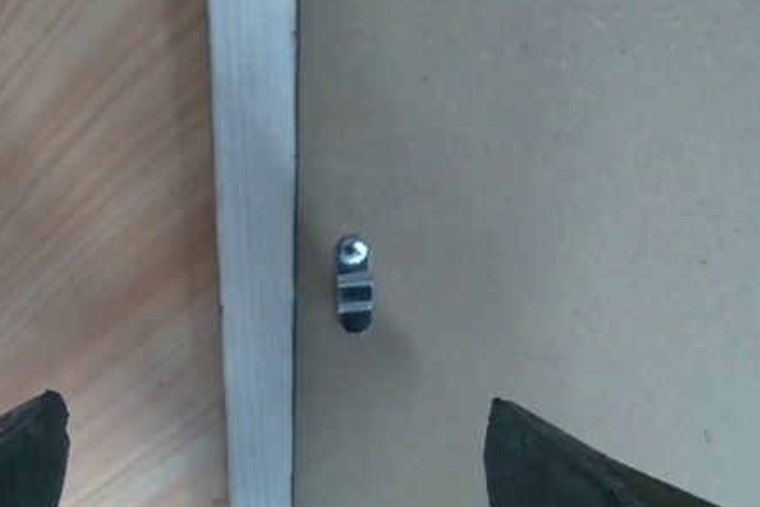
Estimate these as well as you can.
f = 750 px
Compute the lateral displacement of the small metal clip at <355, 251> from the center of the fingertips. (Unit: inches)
0.7 in right to line up with the small metal clip at <355, 251>.
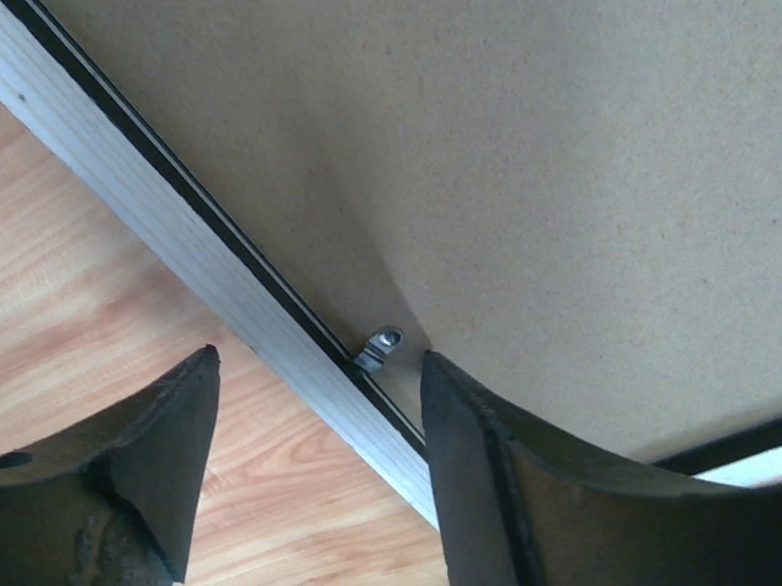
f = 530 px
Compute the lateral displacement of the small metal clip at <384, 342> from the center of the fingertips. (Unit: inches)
0.7 in right to line up with the small metal clip at <384, 342>.
